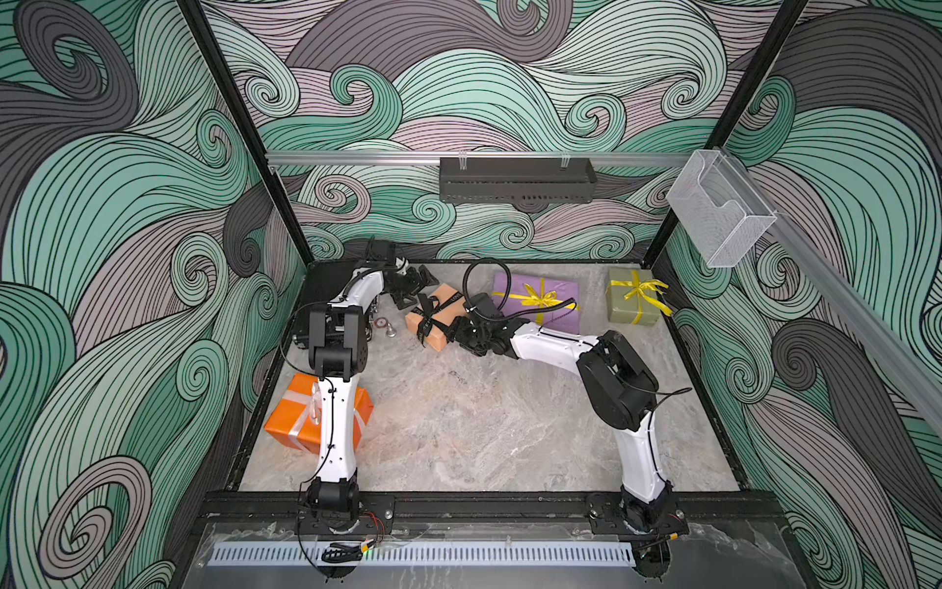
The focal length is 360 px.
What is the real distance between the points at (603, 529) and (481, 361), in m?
0.458
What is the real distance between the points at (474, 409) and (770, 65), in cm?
103.5
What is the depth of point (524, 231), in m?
1.207
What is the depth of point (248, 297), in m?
0.935
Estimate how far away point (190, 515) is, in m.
0.733
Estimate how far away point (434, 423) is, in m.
0.878
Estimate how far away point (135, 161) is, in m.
0.610
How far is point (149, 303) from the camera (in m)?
0.643
